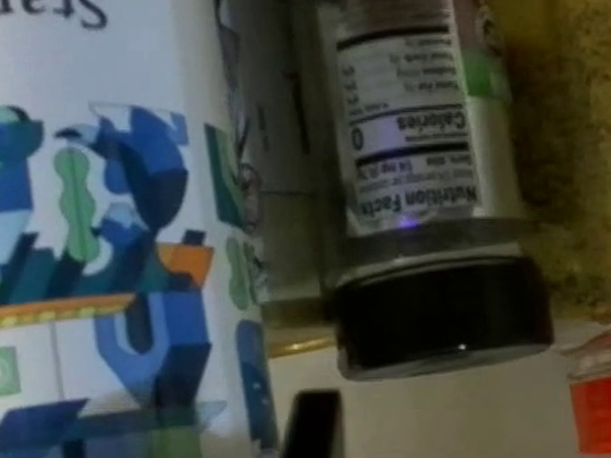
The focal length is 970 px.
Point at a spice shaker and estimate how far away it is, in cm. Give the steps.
Pixel: (440, 304)
Endpoints: (328, 139), (506, 110)
Apparent size = √((506 - 328)² + (139 - 110)²) = 180 px
Physical size ≈ 4.5 cm
Depth = focal length × physical size / apparent size = 970 × 4.5 / 180 = 24.2 cm
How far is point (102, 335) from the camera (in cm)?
17.7
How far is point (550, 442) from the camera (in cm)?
46.0
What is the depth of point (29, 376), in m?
0.173
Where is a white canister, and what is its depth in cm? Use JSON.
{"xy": [70, 343], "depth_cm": 17.5}
